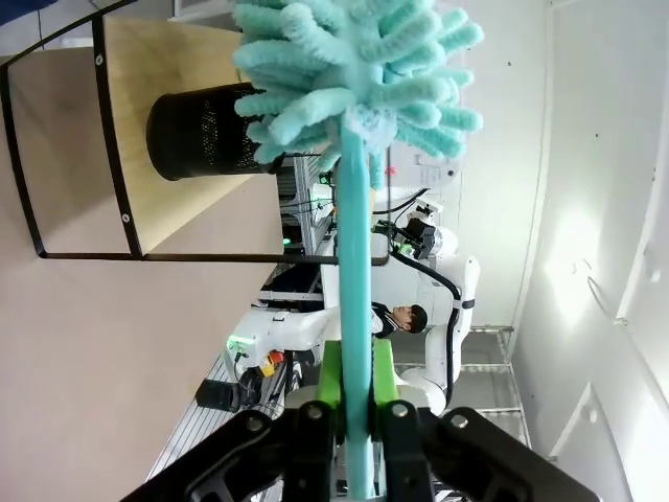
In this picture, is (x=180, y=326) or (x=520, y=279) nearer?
(x=180, y=326)

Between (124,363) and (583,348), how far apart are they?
2767 millimetres

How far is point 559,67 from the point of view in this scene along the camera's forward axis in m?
2.533

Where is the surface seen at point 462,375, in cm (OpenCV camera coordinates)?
(128.8, 120.8, 357.7)

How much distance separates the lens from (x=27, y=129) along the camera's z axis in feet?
0.925

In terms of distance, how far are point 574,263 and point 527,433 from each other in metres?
1.636

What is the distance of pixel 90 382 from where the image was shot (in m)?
0.388

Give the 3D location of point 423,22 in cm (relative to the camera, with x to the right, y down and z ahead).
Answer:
(2.7, -7.2, 9.9)

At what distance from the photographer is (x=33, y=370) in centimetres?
30.0

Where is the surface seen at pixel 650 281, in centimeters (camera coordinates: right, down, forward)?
(171.8, 13.6, 155.2)

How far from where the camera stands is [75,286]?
1.230ft

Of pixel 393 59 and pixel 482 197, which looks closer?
pixel 393 59

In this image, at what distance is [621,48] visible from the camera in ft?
5.280

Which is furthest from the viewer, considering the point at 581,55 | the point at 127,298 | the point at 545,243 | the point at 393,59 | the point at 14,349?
the point at 545,243

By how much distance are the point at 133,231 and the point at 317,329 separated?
0.808m

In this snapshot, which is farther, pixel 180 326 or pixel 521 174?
pixel 521 174

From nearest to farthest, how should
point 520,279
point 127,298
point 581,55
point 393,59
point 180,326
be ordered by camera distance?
point 393,59 → point 127,298 → point 180,326 → point 581,55 → point 520,279

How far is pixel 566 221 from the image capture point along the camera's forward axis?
266.8 centimetres

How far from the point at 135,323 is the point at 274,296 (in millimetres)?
1955

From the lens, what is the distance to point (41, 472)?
0.279m

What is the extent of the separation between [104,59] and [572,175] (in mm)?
3132

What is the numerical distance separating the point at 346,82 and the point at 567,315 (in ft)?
10.161

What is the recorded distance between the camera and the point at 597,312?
211.1cm
